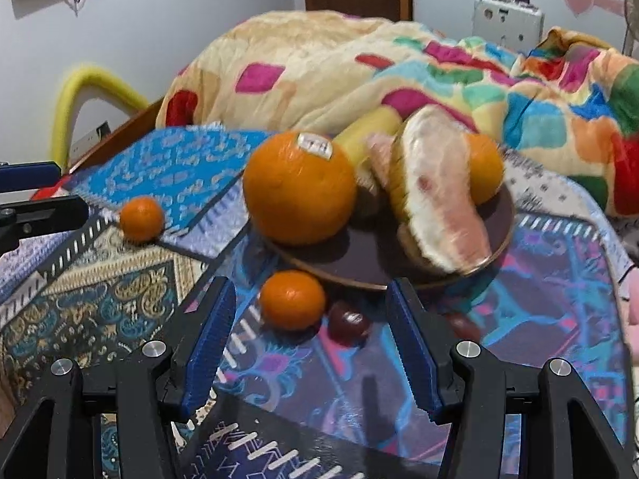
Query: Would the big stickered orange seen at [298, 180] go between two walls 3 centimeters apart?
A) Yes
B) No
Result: B
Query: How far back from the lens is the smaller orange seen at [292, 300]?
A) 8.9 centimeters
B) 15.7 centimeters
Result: B
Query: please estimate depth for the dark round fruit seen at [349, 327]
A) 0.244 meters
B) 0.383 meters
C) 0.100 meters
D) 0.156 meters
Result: D
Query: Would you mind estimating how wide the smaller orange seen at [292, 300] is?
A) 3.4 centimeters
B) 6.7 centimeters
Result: A
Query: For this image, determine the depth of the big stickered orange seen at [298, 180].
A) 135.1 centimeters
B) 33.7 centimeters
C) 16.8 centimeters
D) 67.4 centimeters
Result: C
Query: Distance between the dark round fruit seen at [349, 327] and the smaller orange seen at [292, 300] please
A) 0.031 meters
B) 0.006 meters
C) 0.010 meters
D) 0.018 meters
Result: A
